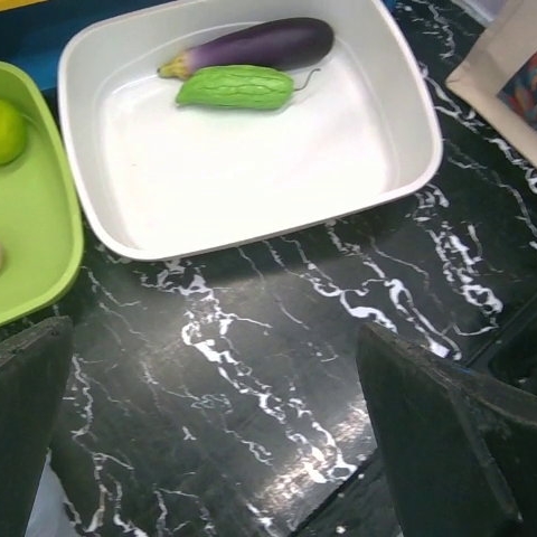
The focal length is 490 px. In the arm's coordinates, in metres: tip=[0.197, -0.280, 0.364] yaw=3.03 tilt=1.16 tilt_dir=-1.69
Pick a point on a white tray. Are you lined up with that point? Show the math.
White tray: pixel (203, 179)
Going straight down, the gripper lands at: (216, 388)
Offset right in the picture ≈ -0.014 m
Offset up in the picture ≈ 0.228 m
Picture right, in the arm's axes = (cos(yaw), sin(yaw)) = (cos(3.03), sin(3.03)) = (-0.994, 0.111)
Picture up, in the arm's axes = (-sin(yaw), cos(yaw)) = (-0.111, -0.994)
Move = offset right · picture right + offset up · picture up = -0.014 · (-0.994, 0.111) + 0.228 · (-0.111, -0.994) = (-0.011, -0.228) m
Goal = tip + move = (0.197, -0.280) + (-0.011, -0.228) = (0.186, -0.508) m
Distance to move = √((-0.011)² + (-0.228)²) = 0.228 m
Lined up (within 0.02 m)? 0.228 ≥ 0.02, so no
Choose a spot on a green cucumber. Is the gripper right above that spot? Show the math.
Green cucumber: pixel (233, 86)
Going straight down, the gripper lands at: (216, 388)
Offset right in the picture ≈ 0.019 m
Offset up in the picture ≈ 0.322 m
Picture right, in the arm's axes = (cos(yaw), sin(yaw)) = (cos(3.03), sin(3.03)) = (-0.994, 0.111)
Picture up, in the arm's axes = (-sin(yaw), cos(yaw)) = (-0.111, -0.994)
Move = offset right · picture right + offset up · picture up = 0.019 · (-0.994, 0.111) + 0.322 · (-0.111, -0.994) = (-0.055, -0.318) m
Goal = tip + move = (0.197, -0.280) + (-0.055, -0.318) = (0.142, -0.598) m
Distance to move = √((-0.055)² + (-0.318)²) = 0.323 m
Lined up (within 0.02 m)? 0.323 ≥ 0.02, so no
